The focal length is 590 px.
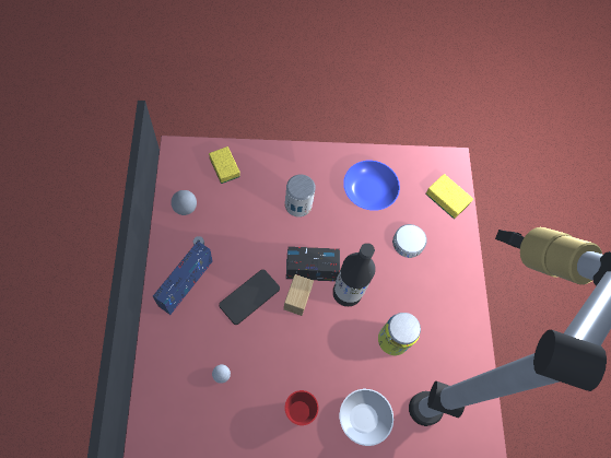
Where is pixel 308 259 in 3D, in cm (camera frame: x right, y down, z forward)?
(0.8, 7.6, 145.3)

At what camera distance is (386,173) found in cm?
163.1

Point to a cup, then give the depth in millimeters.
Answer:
(302, 408), 1379 millimeters

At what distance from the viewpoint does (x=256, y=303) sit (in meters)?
1.47

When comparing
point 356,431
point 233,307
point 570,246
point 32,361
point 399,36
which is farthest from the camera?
point 399,36

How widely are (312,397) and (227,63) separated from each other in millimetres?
1756

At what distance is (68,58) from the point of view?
2576 millimetres

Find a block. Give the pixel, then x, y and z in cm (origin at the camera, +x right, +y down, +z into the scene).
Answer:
[297,295], at (-1.9, 16.2, 142.8)

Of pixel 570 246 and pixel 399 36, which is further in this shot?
pixel 399 36

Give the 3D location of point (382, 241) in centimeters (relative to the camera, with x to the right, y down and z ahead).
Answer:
(20.4, 3.2, 157.0)

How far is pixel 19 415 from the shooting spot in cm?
197.8

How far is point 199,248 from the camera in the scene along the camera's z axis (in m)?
1.43

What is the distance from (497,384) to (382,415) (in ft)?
1.70

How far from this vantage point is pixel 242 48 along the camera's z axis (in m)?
2.67

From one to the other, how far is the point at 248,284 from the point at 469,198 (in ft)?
2.10

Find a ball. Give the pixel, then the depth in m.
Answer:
[184, 202], 1.502 m

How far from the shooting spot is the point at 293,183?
4.905 ft

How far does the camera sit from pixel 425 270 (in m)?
1.55

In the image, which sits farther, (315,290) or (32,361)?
(32,361)

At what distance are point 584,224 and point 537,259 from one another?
1.56 m

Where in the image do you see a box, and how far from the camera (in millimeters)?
(183, 278), 1394 millimeters
